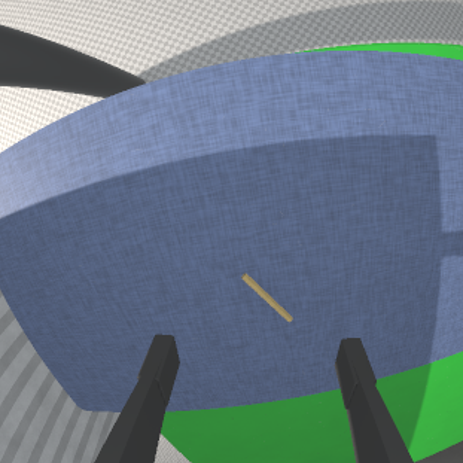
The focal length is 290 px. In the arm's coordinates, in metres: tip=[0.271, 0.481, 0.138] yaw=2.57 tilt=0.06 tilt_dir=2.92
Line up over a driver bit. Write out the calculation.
Driver bit: at (267, 297)
Spot straight below the gripper: (252, 271)
Error right in the picture ~ 0.012 m
Error up in the picture ~ -0.020 m
Picture right, in the arm's axes = (cos(yaw), sin(yaw)) = (cos(2.57), sin(2.57)) = (-0.841, 0.541)
Picture up, in the arm's axes = (-sin(yaw), cos(yaw)) = (-0.541, -0.841)
Move = error right * picture right + error up * picture up = 0.012 * (-0.841, 0.541) + (-0.020) * (-0.541, -0.841) = (0.001, 0.023) m
Target = tip + move = (0.271, 0.481) + (0.001, 0.023) = (0.272, 0.504) m
Length of the move = sqrt(0.001**2 + 0.023**2) = 0.023 m
Lined up already (within 0.02 m)? 0.023 >= 0.02, so no
